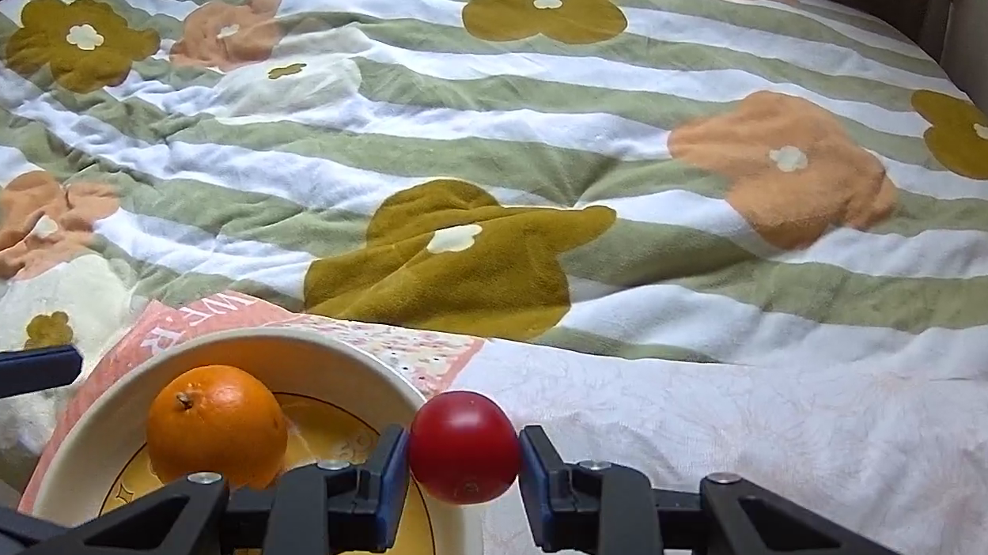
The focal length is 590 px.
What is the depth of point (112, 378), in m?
0.279
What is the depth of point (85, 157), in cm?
78.3
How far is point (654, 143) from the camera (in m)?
0.658
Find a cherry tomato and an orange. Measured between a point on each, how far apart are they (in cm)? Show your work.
Cherry tomato: pixel (462, 447), depth: about 13.1 cm
Orange: pixel (216, 418), depth: about 20.9 cm
Offset across the image: about 9.4 cm
Depth offset = 20.9 - 13.1 = 7.8 cm
Distance = sqrt(offset across the image^2 + depth offset^2) = sqrt(9.4^2 + 7.8^2) = 12.2 cm
